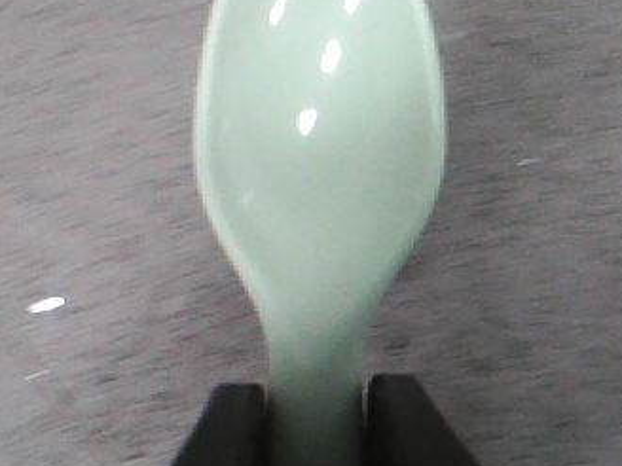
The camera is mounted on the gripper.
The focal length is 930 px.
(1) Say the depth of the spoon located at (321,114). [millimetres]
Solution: Roughly 132 mm
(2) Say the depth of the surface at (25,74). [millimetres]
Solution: Roughly 318 mm
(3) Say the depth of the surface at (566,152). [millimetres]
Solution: Roughly 309 mm
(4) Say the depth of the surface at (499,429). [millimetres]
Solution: Roughly 289 mm
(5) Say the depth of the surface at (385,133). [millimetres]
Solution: Roughly 133 mm
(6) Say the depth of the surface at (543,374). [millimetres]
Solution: Roughly 291 mm
